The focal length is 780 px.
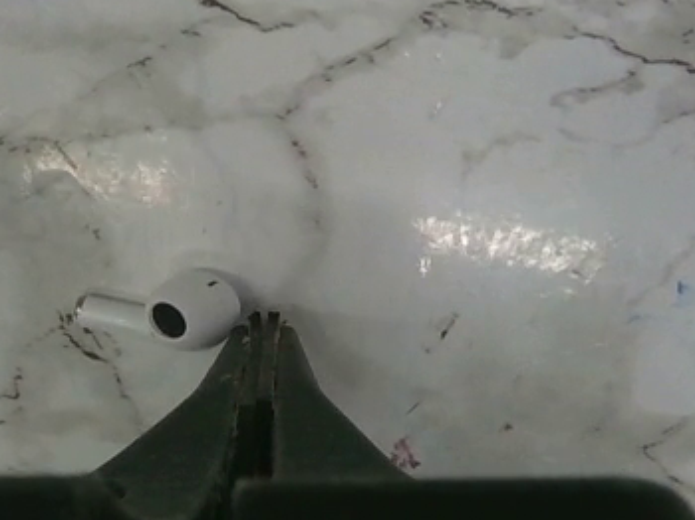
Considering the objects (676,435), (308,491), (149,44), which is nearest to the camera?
(308,491)

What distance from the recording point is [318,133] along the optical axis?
0.457 feet

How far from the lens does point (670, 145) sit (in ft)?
0.468

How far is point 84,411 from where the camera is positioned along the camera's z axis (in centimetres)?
15.7

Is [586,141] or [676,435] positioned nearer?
[586,141]

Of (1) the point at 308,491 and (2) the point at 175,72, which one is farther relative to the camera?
(2) the point at 175,72

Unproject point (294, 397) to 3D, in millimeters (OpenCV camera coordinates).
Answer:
(-7, 19, 105)

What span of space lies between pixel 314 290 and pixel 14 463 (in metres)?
0.075

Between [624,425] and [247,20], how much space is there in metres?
0.109

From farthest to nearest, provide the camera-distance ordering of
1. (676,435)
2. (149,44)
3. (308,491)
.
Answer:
(676,435), (149,44), (308,491)

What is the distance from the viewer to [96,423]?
0.159 metres

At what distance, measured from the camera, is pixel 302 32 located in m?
0.133

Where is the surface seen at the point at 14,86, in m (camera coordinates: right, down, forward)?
(-0.059, -0.031, 0.134)

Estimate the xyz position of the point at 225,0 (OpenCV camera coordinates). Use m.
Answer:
(-0.021, -0.044, 0.131)

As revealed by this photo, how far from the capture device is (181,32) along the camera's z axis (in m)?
0.132

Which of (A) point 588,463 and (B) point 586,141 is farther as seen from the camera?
(A) point 588,463

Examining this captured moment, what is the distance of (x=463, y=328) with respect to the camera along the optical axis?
0.154 m

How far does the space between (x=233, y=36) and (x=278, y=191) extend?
0.094 ft

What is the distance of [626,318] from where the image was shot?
0.506ft

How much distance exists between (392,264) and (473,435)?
0.136 ft

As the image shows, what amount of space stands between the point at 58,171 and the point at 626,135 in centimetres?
10.3

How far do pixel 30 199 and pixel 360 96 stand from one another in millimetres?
64

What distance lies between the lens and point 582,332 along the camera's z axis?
0.509 feet
